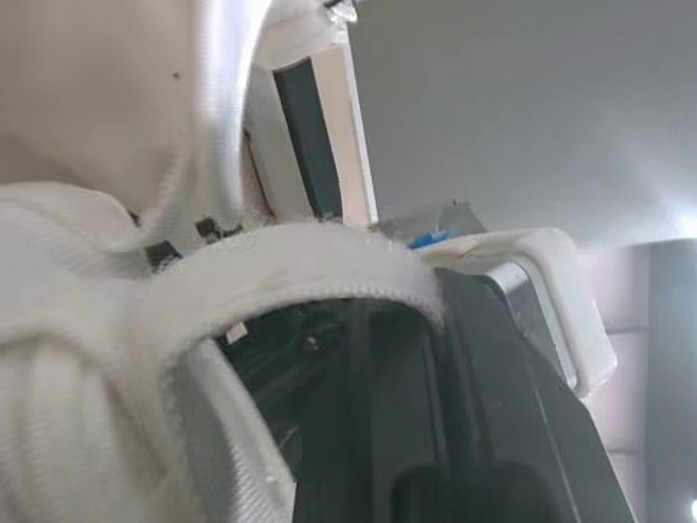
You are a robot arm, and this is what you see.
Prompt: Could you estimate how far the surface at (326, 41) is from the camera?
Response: ~30.8 centimetres

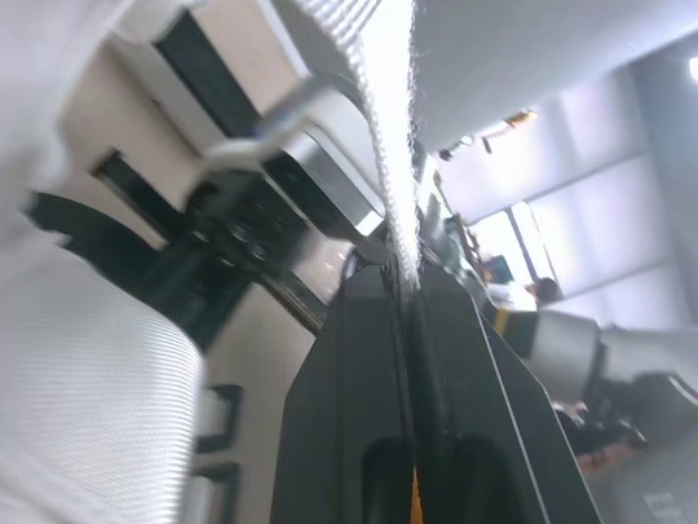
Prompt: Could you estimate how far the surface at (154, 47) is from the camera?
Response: ~32.4 centimetres

